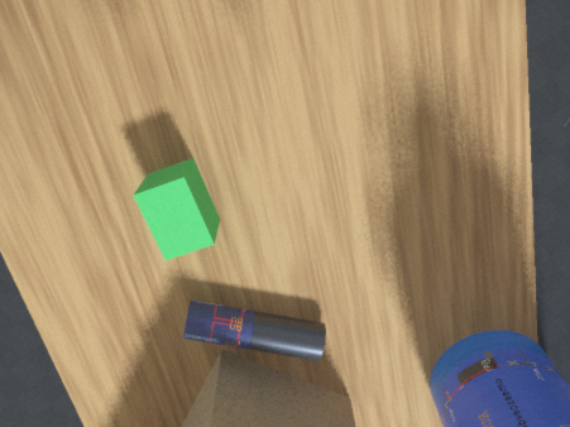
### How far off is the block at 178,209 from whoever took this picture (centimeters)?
The block at 178,209 sits about 21.5 cm away.

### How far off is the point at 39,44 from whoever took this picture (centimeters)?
The point at 39,44 sits about 21.7 cm away.

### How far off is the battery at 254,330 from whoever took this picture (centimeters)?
The battery at 254,330 sits about 24.9 cm away.

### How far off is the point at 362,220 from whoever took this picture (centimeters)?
The point at 362,220 sits about 24.7 cm away.

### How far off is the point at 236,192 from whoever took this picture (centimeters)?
The point at 236,192 sits about 24.1 cm away.

